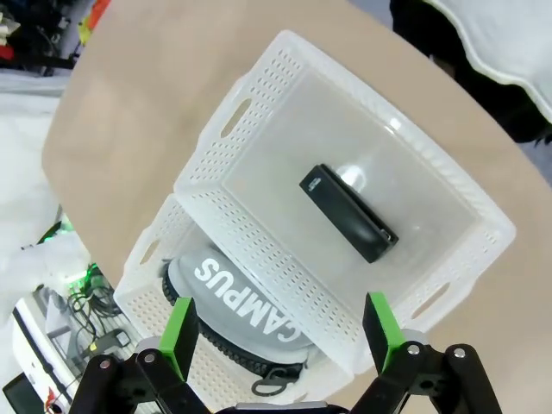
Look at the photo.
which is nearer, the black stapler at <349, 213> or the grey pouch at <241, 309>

the black stapler

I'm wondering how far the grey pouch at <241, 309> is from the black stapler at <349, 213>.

0.172 metres

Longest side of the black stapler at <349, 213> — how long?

0.109 metres

